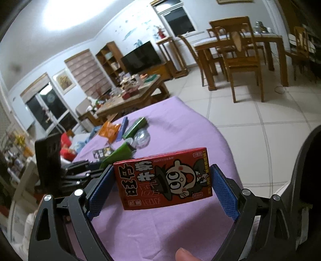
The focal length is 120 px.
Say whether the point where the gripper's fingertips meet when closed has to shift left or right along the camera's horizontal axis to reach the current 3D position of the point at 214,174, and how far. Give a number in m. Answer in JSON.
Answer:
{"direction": "right", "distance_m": 0.045}

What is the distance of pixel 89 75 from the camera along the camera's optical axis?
11.116 feet

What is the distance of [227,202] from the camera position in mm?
73

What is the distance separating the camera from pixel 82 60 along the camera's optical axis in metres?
3.111

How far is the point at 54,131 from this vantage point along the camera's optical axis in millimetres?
2595

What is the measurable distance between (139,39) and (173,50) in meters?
1.224

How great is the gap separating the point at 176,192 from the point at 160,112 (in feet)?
1.028

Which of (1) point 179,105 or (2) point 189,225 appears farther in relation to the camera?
(1) point 179,105

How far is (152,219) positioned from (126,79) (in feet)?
8.612

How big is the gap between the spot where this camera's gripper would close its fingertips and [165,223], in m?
0.093

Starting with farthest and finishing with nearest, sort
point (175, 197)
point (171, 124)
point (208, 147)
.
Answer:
point (171, 124) > point (208, 147) > point (175, 197)

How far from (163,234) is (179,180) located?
4.16 inches

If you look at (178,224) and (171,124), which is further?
(171,124)

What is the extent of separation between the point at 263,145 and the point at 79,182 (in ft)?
4.074

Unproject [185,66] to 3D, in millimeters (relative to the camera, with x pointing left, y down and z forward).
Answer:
(-682, -1861, 3014)

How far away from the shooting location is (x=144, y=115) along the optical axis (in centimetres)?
42.3

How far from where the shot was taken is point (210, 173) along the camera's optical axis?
0.341 feet

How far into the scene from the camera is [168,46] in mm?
2787

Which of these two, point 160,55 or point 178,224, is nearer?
point 178,224

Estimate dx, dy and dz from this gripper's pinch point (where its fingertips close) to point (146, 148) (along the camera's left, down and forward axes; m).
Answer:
(0.035, -0.003, 0.168)

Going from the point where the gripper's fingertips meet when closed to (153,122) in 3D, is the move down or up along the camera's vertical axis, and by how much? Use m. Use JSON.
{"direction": "up", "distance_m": 0.073}

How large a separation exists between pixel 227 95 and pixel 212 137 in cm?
172.2

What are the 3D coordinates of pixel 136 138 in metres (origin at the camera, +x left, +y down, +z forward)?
(0.066, 0.011, 0.330)

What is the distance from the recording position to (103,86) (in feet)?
12.619

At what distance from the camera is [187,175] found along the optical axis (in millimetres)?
104

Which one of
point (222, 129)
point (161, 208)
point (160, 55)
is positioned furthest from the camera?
point (160, 55)

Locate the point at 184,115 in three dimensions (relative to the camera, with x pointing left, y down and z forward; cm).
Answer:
(-5.9, -4.9, 31.3)
